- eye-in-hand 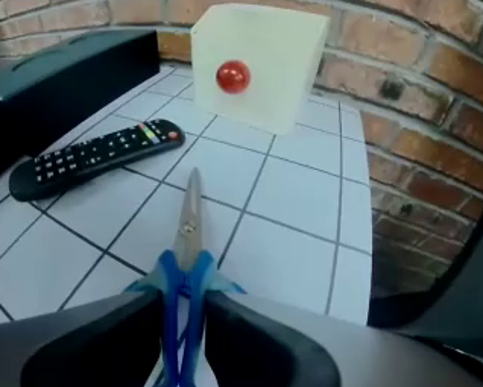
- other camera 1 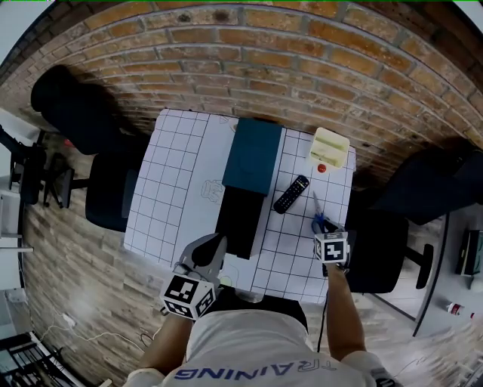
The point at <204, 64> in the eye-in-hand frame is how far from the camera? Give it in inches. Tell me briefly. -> The camera is 8.0 in from the point at <204, 64> in the eye-in-hand frame.
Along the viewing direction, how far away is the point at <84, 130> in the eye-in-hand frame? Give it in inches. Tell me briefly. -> Looks like 7.8 in.
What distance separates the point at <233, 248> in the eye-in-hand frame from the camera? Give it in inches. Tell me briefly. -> Roughly 5.6 in.
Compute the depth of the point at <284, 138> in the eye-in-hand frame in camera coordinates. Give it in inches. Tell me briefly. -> The camera is 8.9 in from the point at <284, 138> in the eye-in-hand frame.
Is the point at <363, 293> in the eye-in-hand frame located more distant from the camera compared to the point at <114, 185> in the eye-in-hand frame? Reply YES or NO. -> NO
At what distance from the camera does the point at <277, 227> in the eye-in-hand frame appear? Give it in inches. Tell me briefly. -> Roughly 6.2 in from the viewpoint.
